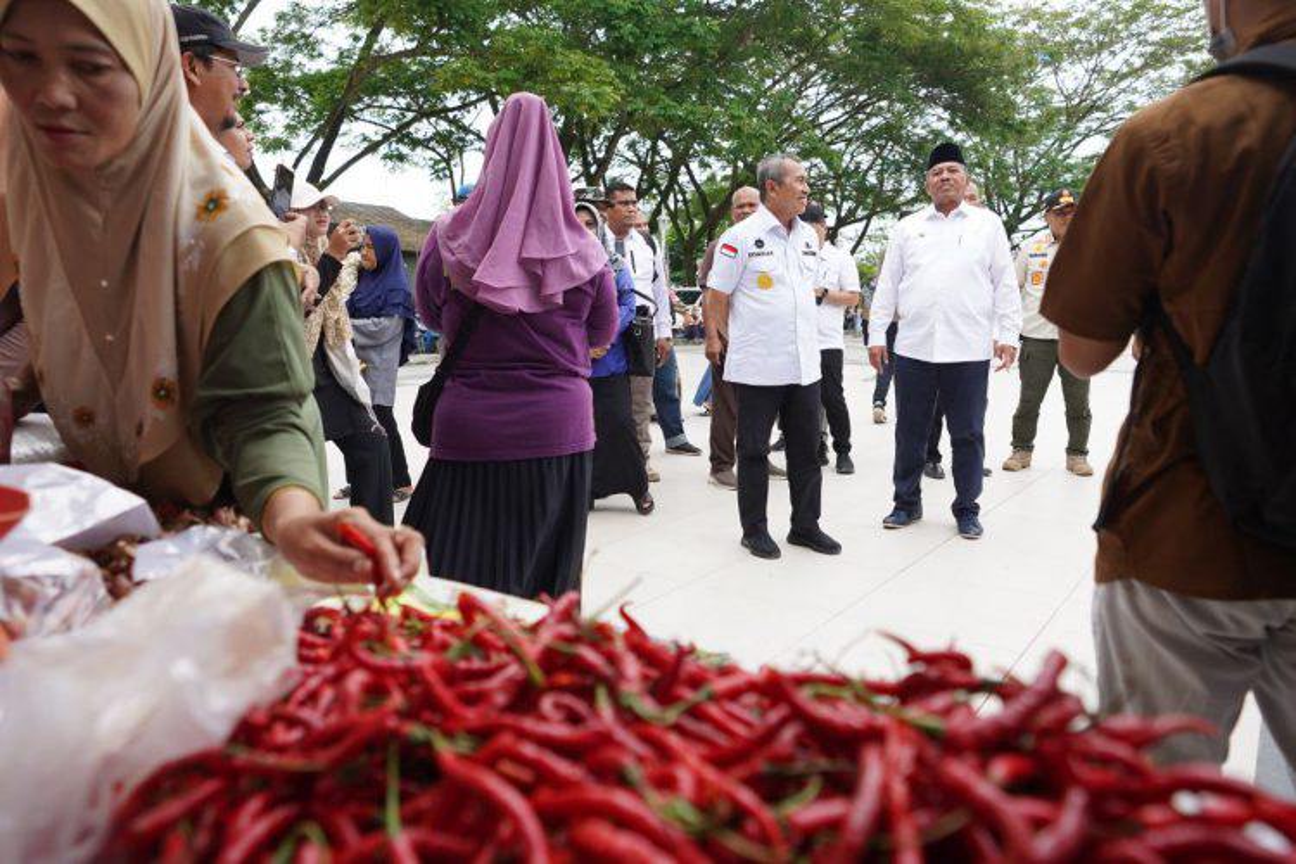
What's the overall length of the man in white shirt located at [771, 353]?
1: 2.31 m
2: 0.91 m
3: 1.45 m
3
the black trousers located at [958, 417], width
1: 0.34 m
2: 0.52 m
1
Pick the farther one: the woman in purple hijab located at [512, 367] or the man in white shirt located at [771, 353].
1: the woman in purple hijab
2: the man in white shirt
2
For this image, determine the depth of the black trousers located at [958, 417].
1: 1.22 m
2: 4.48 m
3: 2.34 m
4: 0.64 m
2
